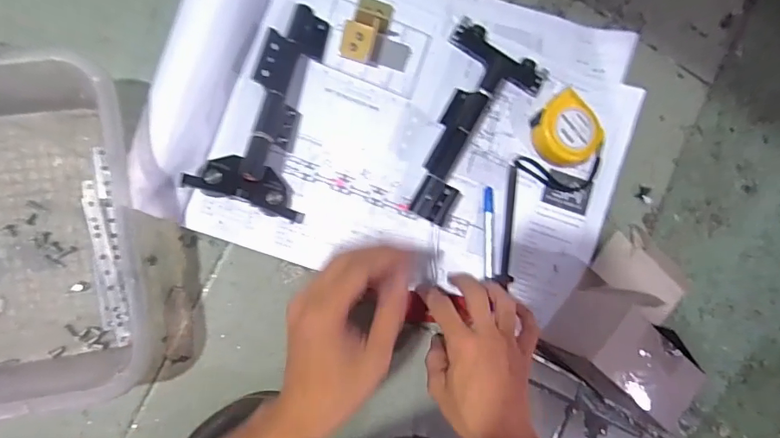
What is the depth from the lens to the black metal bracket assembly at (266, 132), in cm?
45.1
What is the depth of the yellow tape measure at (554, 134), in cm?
50.6
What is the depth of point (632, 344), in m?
0.45
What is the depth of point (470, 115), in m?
0.47
